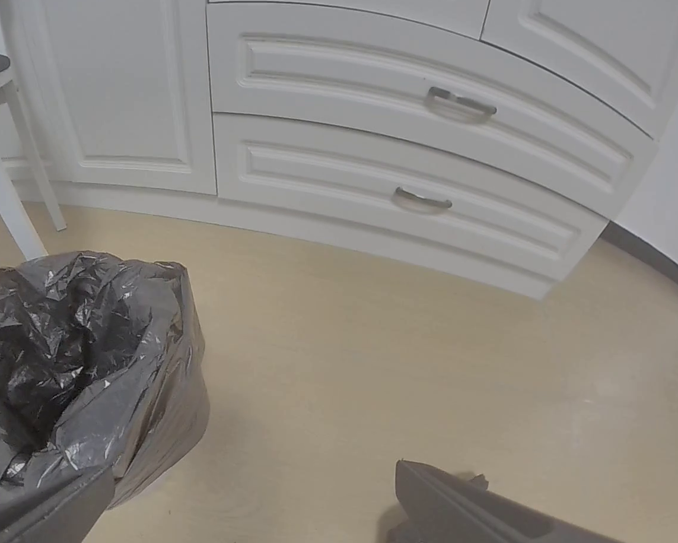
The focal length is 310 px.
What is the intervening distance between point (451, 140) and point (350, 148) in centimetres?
16.8

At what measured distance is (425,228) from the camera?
63.8 centimetres

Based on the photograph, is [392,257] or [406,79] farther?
[392,257]

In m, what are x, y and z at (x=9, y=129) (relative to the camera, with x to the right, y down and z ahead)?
(-0.764, -0.403, 0.447)

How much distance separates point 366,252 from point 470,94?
0.371 m

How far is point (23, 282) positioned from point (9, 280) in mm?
17

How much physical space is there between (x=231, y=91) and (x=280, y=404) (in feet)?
1.675

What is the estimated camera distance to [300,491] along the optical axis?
13.26 inches

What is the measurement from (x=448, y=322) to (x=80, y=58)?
87.5cm

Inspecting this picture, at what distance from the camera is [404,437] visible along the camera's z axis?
428 millimetres

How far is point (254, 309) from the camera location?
52.8 cm

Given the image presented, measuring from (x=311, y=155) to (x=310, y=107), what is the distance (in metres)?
0.088

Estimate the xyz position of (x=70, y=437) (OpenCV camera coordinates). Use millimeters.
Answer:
(-157, 99, 121)

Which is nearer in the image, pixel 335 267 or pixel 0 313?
pixel 0 313

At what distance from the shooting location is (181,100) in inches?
18.58

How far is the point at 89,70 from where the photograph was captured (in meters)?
0.406

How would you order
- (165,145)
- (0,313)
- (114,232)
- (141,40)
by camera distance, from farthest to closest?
(114,232)
(165,145)
(141,40)
(0,313)

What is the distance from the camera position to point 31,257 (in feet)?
0.882

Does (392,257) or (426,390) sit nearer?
(426,390)

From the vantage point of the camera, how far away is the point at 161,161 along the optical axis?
0.556m

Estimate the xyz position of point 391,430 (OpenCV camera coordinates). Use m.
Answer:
(0.087, 0.230, 0.431)

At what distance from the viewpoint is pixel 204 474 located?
0.316 meters

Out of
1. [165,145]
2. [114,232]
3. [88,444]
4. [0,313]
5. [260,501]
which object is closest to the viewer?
[88,444]
